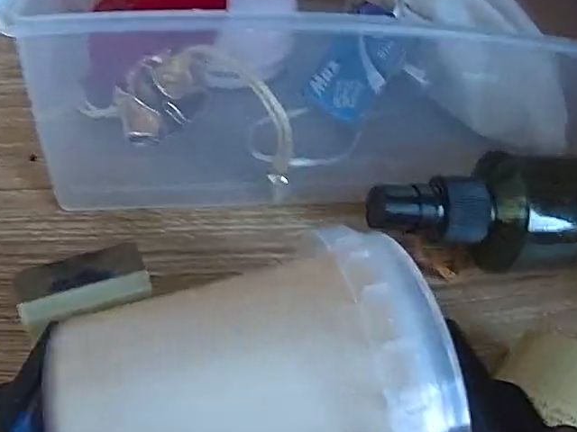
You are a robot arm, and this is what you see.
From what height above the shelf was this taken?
5.4 in.

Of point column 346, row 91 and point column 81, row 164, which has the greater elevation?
Point column 346, row 91.

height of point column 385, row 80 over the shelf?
2.2 in.

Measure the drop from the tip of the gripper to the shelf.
0.7 in.

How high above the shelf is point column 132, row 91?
2.0 in.

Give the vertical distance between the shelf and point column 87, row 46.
2.5 in.

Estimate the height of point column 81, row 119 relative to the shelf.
1.6 in.

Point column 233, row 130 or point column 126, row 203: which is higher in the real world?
Point column 233, row 130.

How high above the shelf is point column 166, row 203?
0.0 in.

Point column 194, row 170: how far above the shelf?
0.7 in.

